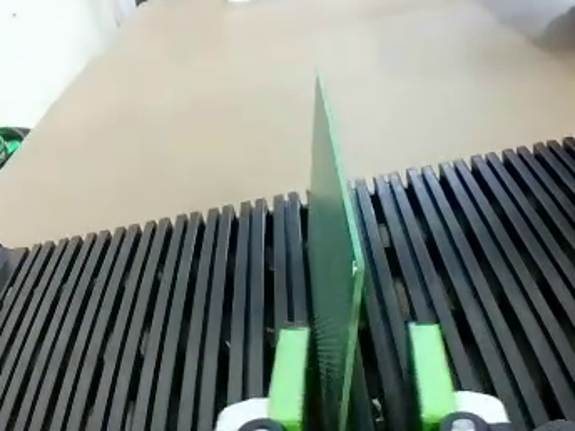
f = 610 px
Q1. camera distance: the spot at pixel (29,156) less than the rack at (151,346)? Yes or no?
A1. No

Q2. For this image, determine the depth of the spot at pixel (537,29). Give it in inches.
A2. About 18.5 in from the camera.

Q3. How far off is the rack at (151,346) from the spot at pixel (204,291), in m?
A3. 0.032 m or so.

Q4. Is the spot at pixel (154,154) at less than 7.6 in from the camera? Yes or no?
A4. No

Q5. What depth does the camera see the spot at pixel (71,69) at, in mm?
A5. Somewhere near 1951 mm.

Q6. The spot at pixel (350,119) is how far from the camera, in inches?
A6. It's about 15.0 in away.

